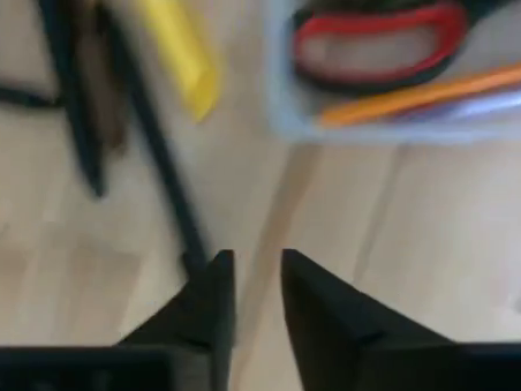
Query: Which way, left or right, should the view swing so the shot moves off the yellow pencil at <180, 52> and onto the orange pencil at <462, 85>?
Result: right
Query: To bring the yellow pencil at <180, 52> horizontally closer to the orange pencil at <462, 85>, is moving it rightward in the image the wrong way?
Result: no
